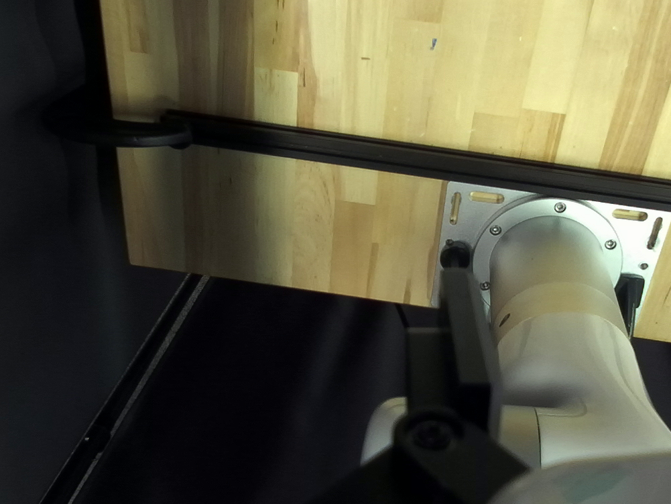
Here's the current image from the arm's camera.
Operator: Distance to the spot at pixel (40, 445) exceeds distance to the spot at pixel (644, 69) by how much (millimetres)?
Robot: 176
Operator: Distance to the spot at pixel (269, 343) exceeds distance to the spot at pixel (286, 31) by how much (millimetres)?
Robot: 366
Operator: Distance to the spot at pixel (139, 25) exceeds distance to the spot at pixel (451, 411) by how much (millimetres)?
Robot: 476
